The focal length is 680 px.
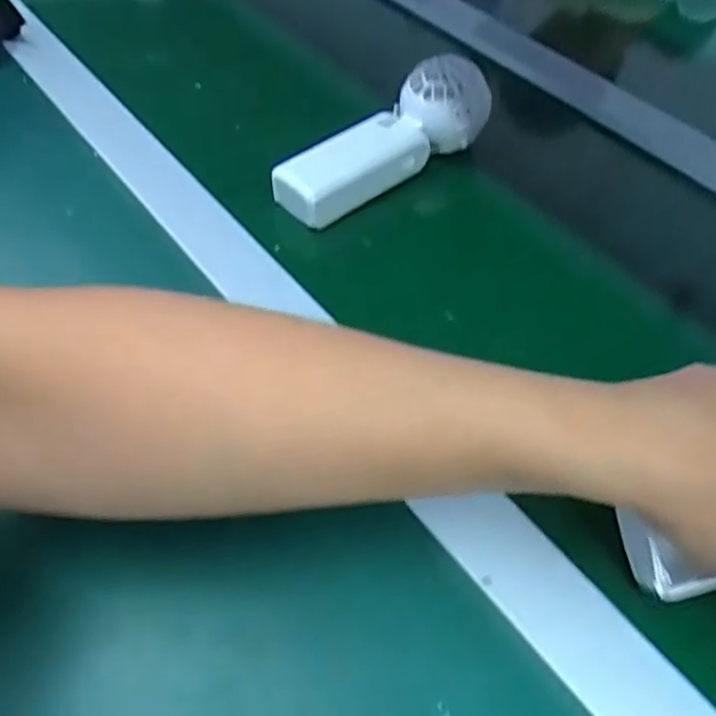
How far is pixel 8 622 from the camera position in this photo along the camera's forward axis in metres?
0.248

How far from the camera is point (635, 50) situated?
4.097ft

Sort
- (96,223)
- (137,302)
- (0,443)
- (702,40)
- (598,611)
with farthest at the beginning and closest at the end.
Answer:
(702,40) > (96,223) > (598,611) > (137,302) > (0,443)

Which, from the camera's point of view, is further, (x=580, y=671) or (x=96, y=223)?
(x=96, y=223)

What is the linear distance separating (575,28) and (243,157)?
785 millimetres

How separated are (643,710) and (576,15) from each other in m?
1.281

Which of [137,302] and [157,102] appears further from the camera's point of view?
[157,102]

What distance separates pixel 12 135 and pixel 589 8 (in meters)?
1.092

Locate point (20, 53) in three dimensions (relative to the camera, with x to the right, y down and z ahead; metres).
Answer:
(-0.258, -0.233, 0.519)

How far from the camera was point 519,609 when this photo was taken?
0.282 m

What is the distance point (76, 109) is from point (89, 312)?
30.0cm

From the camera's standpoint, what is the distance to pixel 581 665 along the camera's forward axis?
26.9cm

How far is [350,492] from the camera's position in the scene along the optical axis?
26.3cm

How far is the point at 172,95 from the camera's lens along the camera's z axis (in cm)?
72.4

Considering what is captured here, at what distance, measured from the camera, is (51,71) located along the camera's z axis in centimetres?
49.9

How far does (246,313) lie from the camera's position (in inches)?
10.16

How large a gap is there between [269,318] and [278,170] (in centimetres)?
20.7

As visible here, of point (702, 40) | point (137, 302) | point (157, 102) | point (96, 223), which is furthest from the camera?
point (702, 40)

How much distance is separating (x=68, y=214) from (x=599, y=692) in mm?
383

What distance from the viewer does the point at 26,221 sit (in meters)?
0.426

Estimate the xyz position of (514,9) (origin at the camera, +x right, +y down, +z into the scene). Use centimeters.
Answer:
(30.1, -66.9, 130.2)

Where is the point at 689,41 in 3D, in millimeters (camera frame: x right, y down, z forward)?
(578, -554, 1184)

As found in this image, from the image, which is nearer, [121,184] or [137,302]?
[137,302]
